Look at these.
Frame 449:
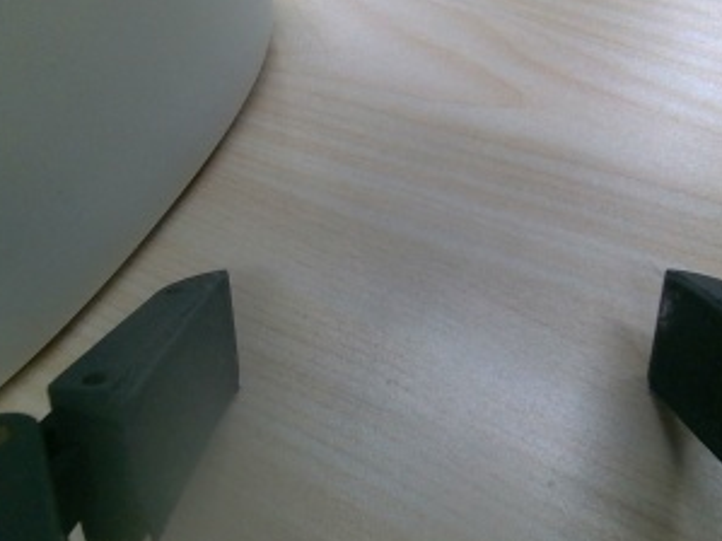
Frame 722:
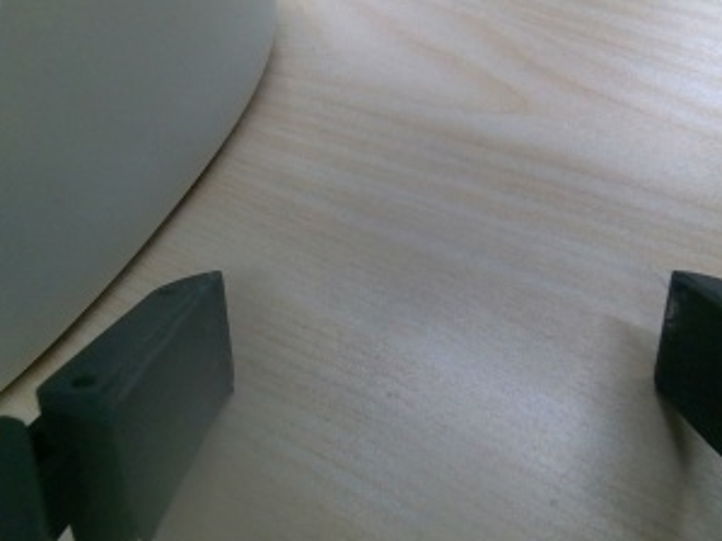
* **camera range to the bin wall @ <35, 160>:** 9 cm.
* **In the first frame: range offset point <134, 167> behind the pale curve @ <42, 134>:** 2 cm.
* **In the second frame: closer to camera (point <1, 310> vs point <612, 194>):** Point <1, 310>.
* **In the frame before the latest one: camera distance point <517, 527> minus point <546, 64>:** -5 cm.
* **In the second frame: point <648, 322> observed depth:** 11 cm.
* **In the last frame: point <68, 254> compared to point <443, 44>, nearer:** Point <68, 254>.
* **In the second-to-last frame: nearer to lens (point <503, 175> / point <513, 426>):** Point <513, 426>.
